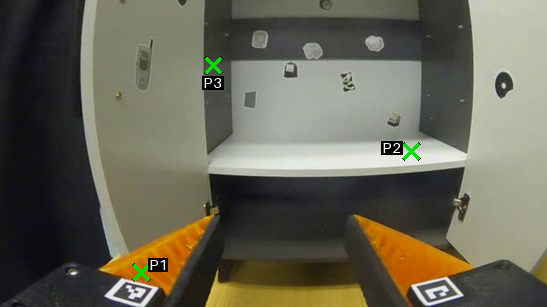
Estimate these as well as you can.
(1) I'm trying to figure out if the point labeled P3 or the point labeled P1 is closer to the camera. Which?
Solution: the point labeled P1
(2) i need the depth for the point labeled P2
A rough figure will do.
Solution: 0.52 metres
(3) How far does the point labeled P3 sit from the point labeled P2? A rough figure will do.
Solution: 0.44 metres
